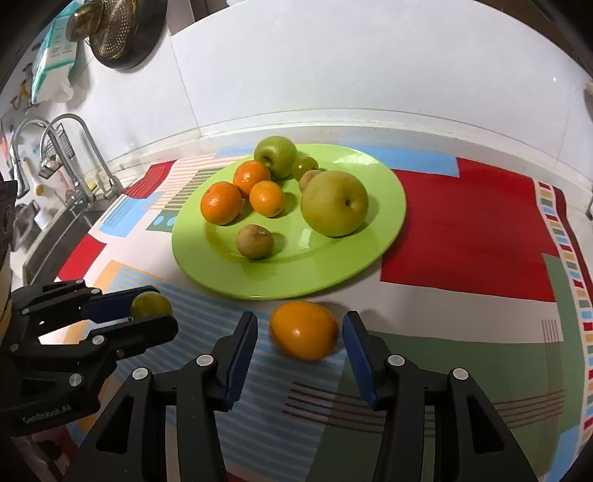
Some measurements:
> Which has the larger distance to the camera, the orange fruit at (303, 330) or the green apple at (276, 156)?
The green apple.
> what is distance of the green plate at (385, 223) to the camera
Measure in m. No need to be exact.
Roughly 0.16 m.
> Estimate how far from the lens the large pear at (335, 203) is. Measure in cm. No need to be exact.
Roughly 15 cm.
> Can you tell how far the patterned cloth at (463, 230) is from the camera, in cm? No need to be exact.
Roughly 16 cm.
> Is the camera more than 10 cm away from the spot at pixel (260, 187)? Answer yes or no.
Yes.
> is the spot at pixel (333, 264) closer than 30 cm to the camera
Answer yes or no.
Yes.
